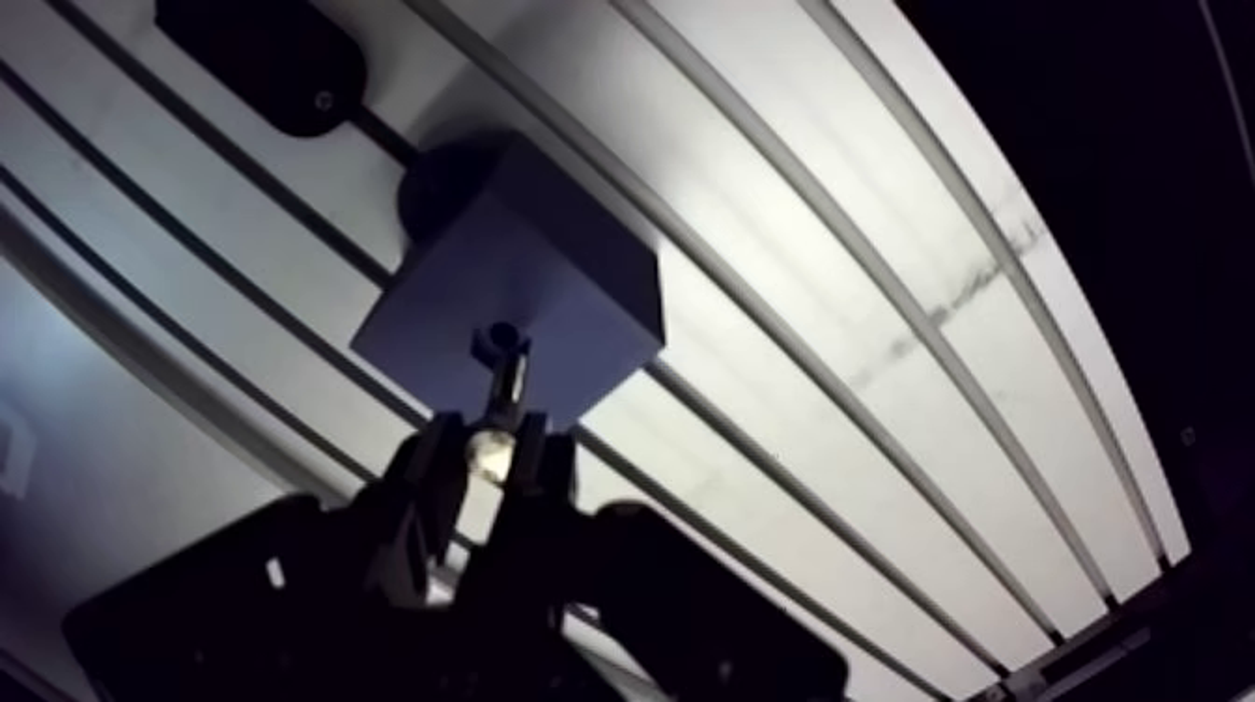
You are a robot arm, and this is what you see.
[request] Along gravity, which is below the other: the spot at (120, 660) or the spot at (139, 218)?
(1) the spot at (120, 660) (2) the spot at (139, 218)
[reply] 2
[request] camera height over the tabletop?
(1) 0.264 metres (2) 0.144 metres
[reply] 1
